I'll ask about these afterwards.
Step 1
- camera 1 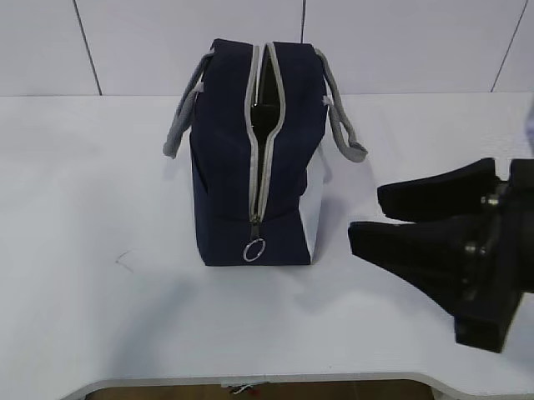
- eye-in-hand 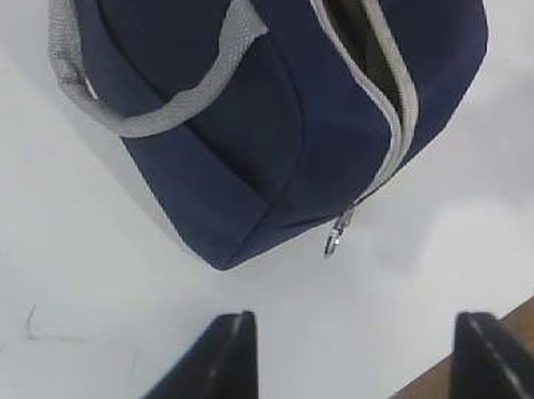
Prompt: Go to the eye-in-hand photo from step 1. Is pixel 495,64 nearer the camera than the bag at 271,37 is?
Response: No

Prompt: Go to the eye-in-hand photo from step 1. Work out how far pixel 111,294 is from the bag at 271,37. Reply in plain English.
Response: It's about 22.9 cm.

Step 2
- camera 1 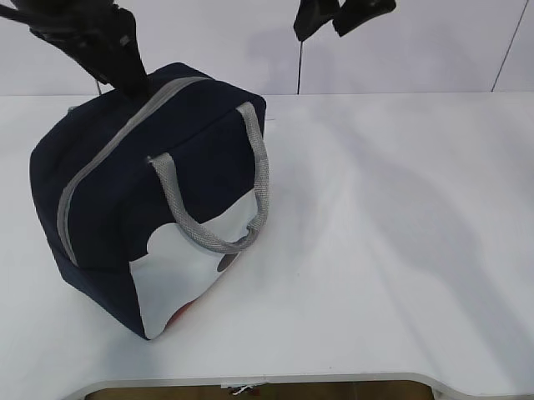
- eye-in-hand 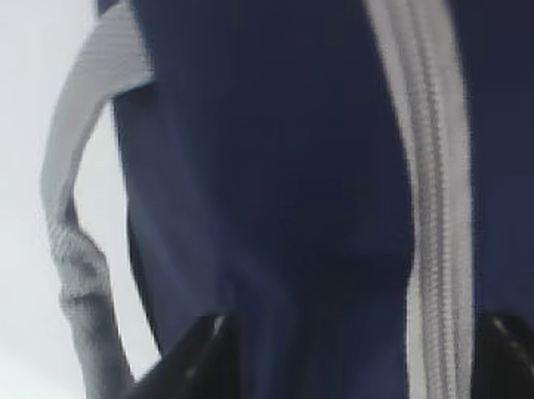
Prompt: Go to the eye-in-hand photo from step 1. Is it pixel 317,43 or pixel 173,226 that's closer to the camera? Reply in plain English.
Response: Going with pixel 317,43.

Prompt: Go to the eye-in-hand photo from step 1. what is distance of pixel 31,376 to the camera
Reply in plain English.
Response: Approximately 43.5 cm.

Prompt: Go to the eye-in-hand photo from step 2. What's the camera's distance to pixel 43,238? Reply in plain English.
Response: Estimated at 37.1 cm.

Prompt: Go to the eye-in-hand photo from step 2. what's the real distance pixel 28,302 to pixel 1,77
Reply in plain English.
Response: Close to 11.1 cm.

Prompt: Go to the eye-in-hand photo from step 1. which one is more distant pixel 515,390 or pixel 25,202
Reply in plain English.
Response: The more distant is pixel 25,202.

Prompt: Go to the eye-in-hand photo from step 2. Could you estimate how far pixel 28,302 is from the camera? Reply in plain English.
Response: Around 37.2 cm.

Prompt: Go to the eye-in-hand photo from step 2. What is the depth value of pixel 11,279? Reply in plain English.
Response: Roughly 37.4 cm.

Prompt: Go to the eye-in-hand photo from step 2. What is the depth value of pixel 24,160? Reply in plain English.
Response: I'd say 37.3 cm.

